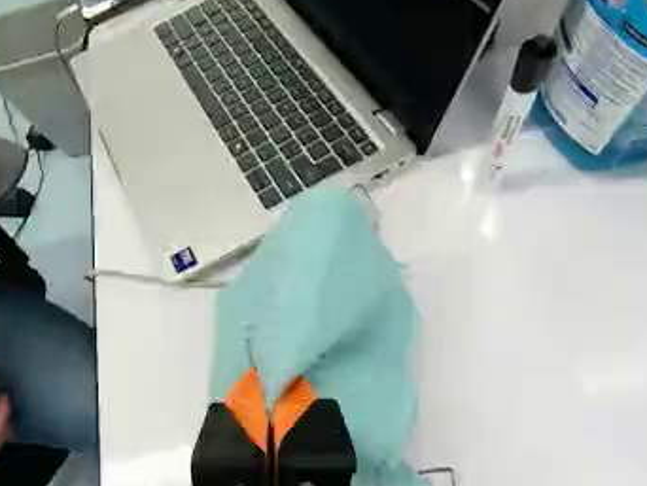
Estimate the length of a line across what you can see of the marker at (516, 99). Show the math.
Physical size ≈ 7.6 cm
Endpoints: (490, 154), (546, 36)
Apparent size = √((546 − 490)² + (154 − 36)²) = 131 px
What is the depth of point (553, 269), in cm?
30.5
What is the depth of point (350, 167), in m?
0.35
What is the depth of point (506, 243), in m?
0.32
